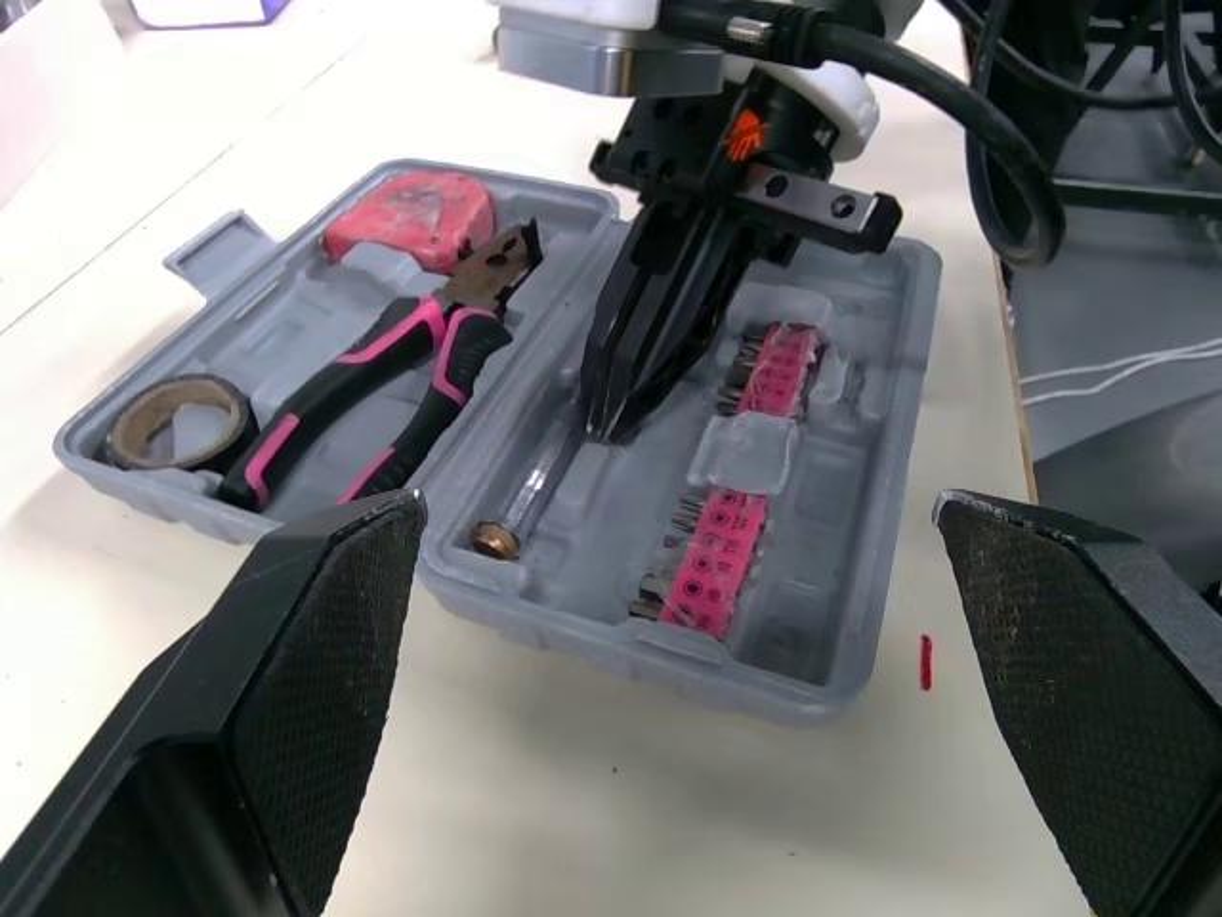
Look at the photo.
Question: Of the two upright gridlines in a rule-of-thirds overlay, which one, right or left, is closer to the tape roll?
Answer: Left.

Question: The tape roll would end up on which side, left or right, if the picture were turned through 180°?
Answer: Right.

